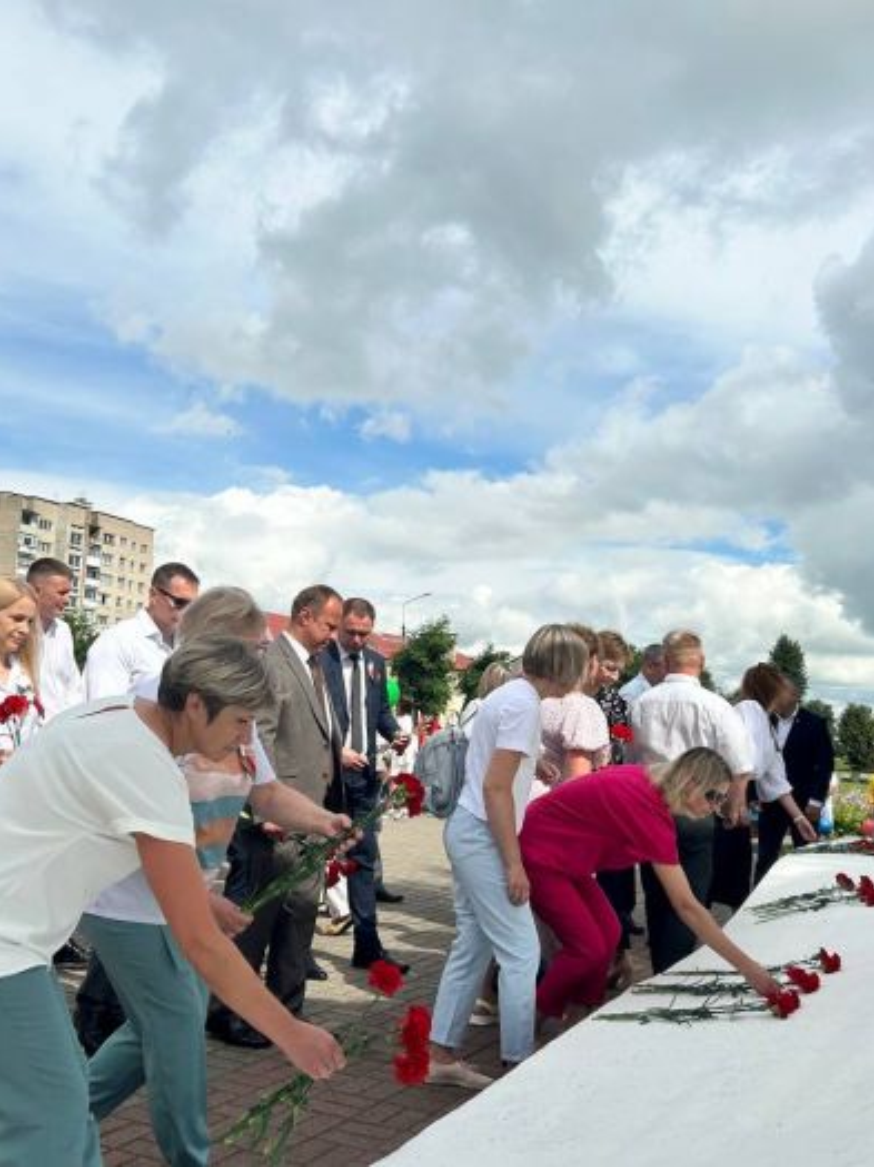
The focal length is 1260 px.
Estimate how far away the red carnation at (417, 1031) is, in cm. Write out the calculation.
Edge pixels: (417, 1004), (413, 1051)
Actual span ≈ 10.8 cm
Span in the image = √((417 − 413)² + (1051 − 1004)²) = 47 px
Depth = focal length × actual span / span in the image = 1260 × 10.8 / 47 = 289.5 cm
